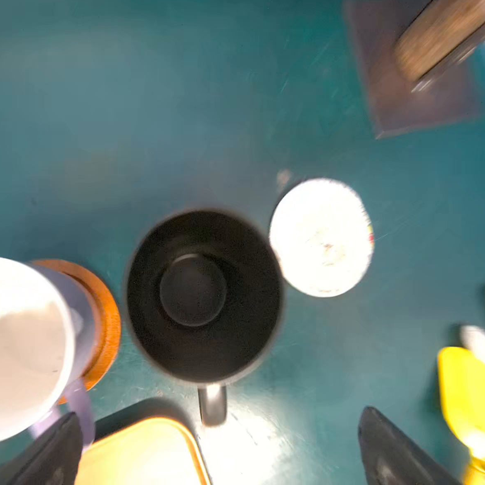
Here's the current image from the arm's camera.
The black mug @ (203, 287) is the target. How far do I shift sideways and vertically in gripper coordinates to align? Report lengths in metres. 0.015 metres left / 0.053 metres down.
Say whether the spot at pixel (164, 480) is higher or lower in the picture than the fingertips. Lower.
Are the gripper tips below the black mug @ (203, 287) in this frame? Yes.
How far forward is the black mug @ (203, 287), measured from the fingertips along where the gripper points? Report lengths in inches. 5.6 inches.
